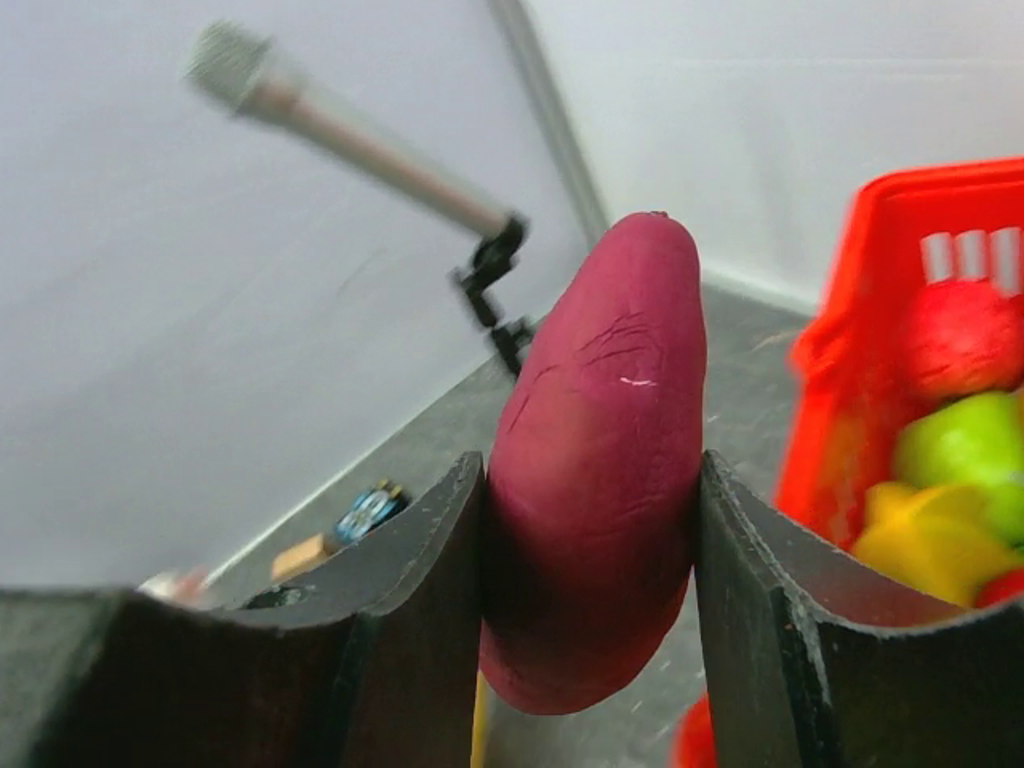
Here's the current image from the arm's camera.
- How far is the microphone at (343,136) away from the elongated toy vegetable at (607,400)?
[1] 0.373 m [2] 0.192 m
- [1]
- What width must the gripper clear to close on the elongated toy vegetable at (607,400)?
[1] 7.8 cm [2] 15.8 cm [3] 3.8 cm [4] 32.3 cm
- [3]
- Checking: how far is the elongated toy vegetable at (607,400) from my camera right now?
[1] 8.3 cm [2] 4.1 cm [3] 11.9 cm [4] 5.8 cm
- [3]
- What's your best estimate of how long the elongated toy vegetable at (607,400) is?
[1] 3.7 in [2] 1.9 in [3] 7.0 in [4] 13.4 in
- [1]
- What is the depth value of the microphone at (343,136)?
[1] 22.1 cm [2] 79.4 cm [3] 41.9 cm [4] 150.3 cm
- [3]
